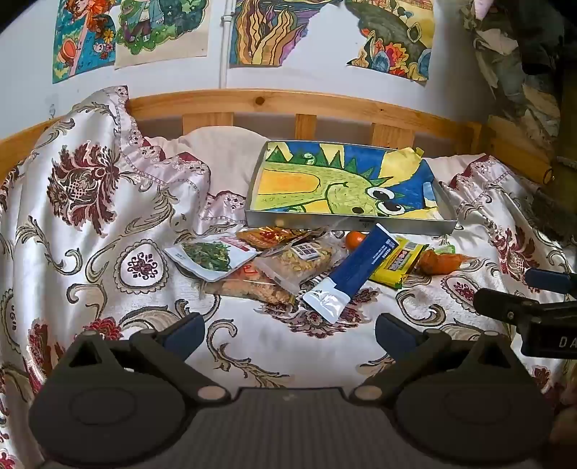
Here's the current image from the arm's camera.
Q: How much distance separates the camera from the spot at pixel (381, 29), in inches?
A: 18.8
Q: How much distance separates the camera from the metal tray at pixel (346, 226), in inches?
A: 15.9
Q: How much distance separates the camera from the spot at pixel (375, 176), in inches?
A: 20.8
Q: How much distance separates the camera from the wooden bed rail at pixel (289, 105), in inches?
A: 21.1
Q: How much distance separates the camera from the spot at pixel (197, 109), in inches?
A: 20.4
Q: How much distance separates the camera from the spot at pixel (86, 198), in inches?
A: 11.1
